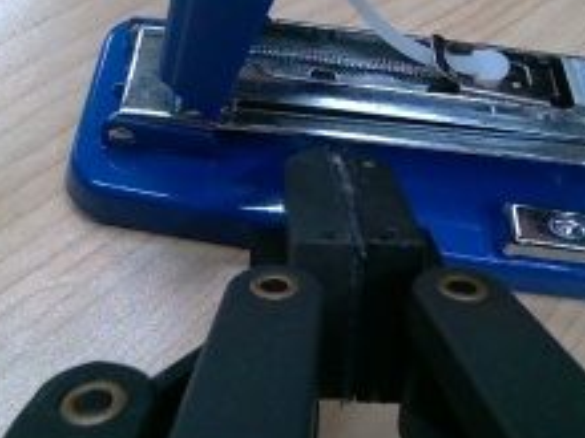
[request] Based on this photo, what's the distance between the metal staple channel @ (402, 88) and the blue stapler @ (464, 208)?
[reply] About 28 millimeters.
[request] Guess how far the blue stapler @ (464, 208) is from the lens.
[reply] About 118 millimeters.
[request] Okay, the surface at (200, 51) versus the metal staple channel @ (402, 88): which one's closer to the camera?
[reply] The surface at (200, 51).
[request] Is the gap between the camera and the surface at (495, 261) smaller than 50 millimeters?
[reply] No.
[request] What's the range from the camera to the surface at (339, 189)?
[reply] About 76 millimeters.
[request] How far away from the viewer does the surface at (323, 59) sit?
[reply] About 107 millimeters.
